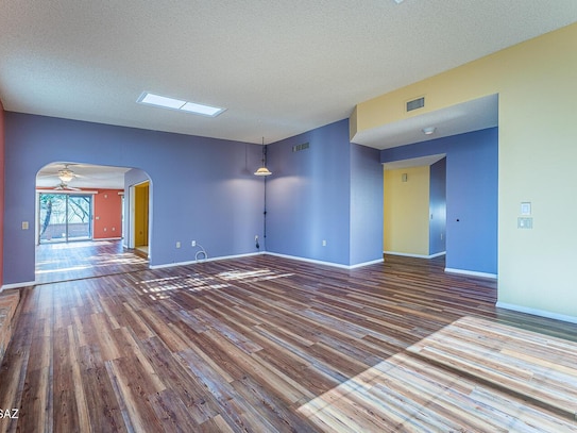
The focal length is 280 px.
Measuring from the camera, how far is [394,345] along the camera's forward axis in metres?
2.66

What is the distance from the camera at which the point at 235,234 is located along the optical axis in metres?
7.43

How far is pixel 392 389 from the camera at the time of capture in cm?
201

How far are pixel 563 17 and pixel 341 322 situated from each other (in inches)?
152

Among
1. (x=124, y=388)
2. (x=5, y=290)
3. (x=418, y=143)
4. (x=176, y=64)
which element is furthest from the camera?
(x=418, y=143)

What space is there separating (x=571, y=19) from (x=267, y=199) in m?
6.26

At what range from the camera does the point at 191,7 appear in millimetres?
2534

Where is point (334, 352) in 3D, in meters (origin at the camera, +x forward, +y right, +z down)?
(2.51, 0.40, 1.20)

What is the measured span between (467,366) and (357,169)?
14.5ft

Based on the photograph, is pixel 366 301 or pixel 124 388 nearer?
pixel 124 388

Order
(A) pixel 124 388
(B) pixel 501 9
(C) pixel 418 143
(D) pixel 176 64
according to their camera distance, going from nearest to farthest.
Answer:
(A) pixel 124 388, (B) pixel 501 9, (D) pixel 176 64, (C) pixel 418 143

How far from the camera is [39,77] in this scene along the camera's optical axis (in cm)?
355

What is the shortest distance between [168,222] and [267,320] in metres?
4.05

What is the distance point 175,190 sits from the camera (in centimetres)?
633

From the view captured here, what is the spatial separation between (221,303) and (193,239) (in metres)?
3.24

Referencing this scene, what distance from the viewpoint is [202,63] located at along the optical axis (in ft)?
11.5

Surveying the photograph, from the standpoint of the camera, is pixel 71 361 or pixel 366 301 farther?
pixel 366 301

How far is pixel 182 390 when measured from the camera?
1.92 m

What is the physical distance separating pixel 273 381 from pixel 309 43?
3374 millimetres

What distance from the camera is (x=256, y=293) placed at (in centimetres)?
427

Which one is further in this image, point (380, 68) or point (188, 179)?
point (188, 179)

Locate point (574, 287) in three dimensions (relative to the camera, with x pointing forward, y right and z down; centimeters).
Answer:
(322, 306, 77)

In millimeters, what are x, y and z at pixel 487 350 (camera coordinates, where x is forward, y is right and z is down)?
(2587, 1740, 1180)
